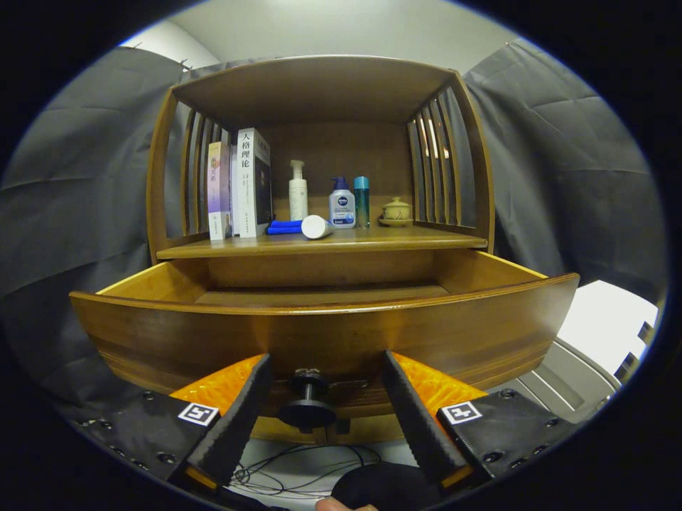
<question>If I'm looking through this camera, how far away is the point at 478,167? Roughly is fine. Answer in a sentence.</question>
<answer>The point at 478,167 sits about 12 inches away.</answer>
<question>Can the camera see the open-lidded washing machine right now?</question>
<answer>No</answer>
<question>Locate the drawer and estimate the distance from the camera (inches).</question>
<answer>325,323, 5 inches</answer>
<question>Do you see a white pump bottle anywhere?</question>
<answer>Yes</answer>
